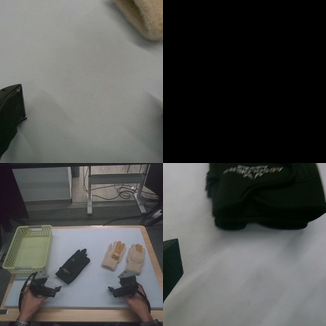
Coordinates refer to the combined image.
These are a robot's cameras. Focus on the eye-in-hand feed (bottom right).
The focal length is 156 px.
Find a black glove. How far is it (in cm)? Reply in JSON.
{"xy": [268, 195], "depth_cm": 12.3}
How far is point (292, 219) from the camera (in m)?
0.127
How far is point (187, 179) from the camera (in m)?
0.167
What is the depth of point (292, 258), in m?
0.135
